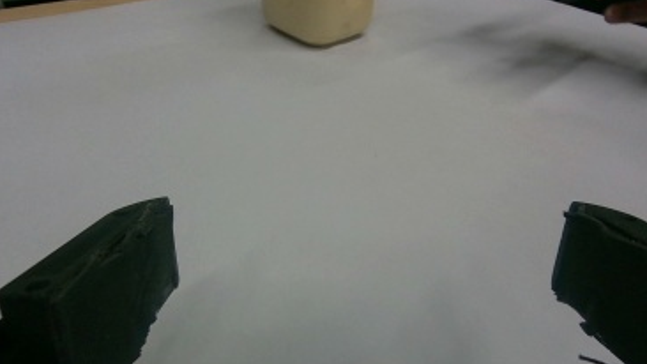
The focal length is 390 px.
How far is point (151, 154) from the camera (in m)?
0.22
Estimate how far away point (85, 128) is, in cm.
22.9
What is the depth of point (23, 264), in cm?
15.8
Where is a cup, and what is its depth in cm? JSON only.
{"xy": [315, 15], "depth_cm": 31.5}
